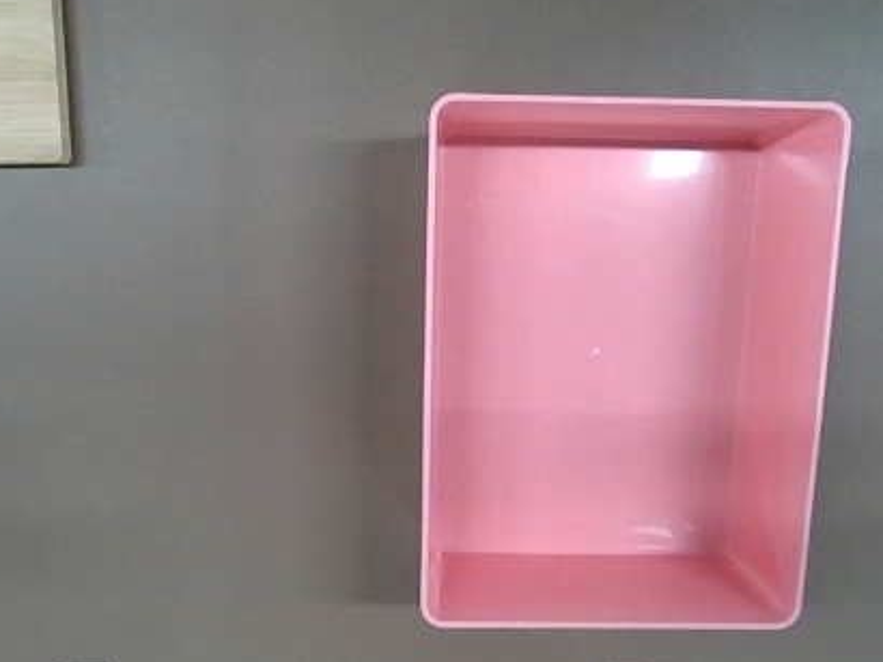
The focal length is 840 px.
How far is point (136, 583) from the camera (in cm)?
62.1
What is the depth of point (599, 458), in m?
0.608
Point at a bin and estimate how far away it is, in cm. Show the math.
Location: (800, 359)
Edge pixels: (627, 626), (640, 102)
Size in the image = √((640 - 627)² + (626 - 102)²) = 524 px
Actual size ≈ 32.1 cm
Distance = focal length · actual size / size in the image = 840 · 32.1 / 524 = 51.5 cm
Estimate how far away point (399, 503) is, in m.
0.613
